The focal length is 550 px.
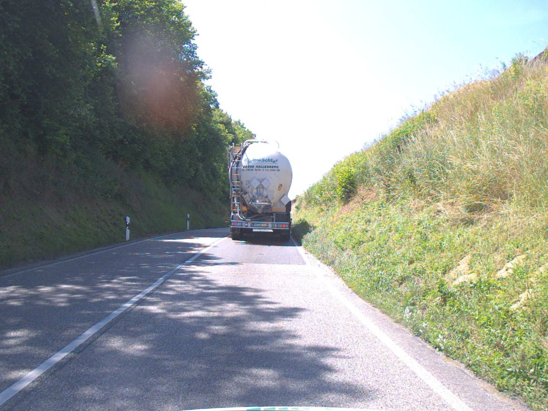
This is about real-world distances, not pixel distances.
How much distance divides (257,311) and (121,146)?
24382 mm

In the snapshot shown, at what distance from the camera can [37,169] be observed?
19545 millimetres

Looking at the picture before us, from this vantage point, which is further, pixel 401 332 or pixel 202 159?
pixel 202 159

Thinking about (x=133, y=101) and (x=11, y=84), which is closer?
(x=11, y=84)

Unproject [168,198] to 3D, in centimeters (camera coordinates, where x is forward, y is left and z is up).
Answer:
(3950, 759, 50)

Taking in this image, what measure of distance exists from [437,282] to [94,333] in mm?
4728

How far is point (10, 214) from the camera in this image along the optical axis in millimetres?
14946

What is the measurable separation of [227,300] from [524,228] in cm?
447

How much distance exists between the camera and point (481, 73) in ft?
48.3

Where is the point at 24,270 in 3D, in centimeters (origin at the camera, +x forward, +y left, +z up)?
(1171, 534, -133)

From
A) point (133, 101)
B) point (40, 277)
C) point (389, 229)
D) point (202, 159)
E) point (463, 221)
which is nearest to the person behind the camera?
point (463, 221)

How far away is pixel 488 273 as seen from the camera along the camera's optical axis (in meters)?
7.41

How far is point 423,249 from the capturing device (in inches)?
374

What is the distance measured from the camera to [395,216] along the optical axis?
12091mm

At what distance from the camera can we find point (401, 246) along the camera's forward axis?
1043 cm

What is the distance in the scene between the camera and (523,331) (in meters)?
5.69

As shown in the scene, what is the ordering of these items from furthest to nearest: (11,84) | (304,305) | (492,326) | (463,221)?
(11,84) → (463,221) → (304,305) → (492,326)

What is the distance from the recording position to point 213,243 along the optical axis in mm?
20629

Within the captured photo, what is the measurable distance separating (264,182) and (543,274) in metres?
15.4

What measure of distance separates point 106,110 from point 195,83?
817cm

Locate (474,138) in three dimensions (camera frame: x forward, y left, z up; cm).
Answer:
(1031, -370, 118)

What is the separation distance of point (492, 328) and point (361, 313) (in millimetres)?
2079

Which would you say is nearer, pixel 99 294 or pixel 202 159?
pixel 99 294
